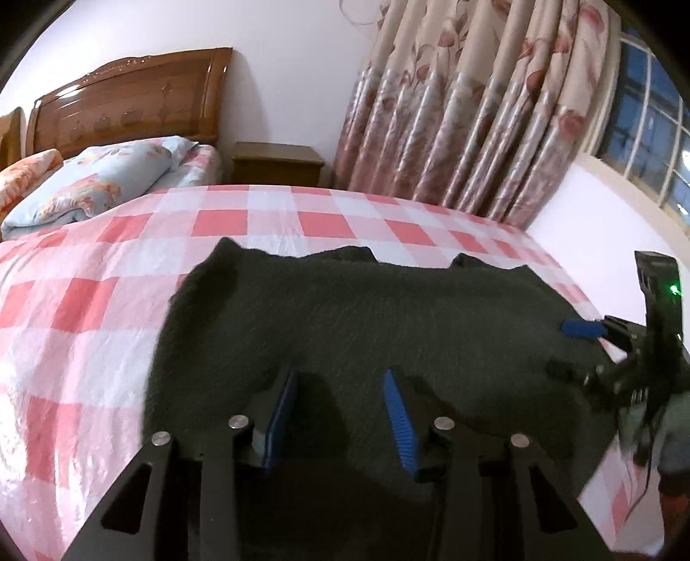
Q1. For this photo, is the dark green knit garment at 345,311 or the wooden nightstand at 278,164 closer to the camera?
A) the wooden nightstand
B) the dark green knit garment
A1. B) the dark green knit garment

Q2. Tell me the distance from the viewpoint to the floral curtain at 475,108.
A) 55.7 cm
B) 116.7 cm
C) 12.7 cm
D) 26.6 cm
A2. A) 55.7 cm

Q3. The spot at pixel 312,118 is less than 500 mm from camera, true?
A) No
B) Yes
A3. A) No

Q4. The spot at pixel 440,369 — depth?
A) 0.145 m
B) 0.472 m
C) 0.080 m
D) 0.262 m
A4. A) 0.145 m

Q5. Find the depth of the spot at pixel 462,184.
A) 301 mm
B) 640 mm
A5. B) 640 mm

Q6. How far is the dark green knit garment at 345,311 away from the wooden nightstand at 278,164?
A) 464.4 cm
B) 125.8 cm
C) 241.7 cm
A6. B) 125.8 cm

